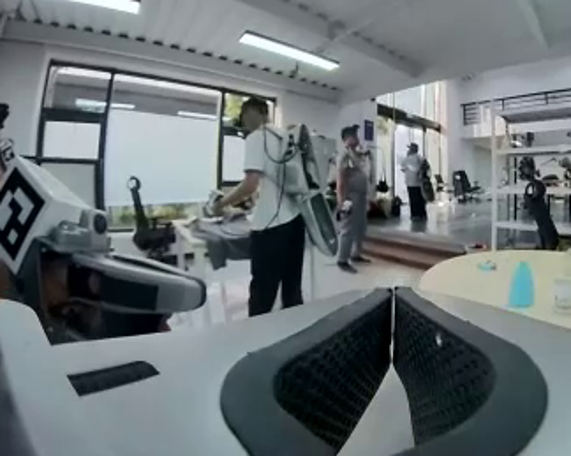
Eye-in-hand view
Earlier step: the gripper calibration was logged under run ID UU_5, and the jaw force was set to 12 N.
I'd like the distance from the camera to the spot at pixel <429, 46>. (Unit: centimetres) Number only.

247

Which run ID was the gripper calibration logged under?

The gripper calibration was logged under run ID UU_5.

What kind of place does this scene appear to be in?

It appears to be a large indoor workshop or lab with big windows.

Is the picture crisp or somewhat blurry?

Somewhat blurry

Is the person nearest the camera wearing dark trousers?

Yes, they are

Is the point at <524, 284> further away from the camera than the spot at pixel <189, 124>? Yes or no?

No.

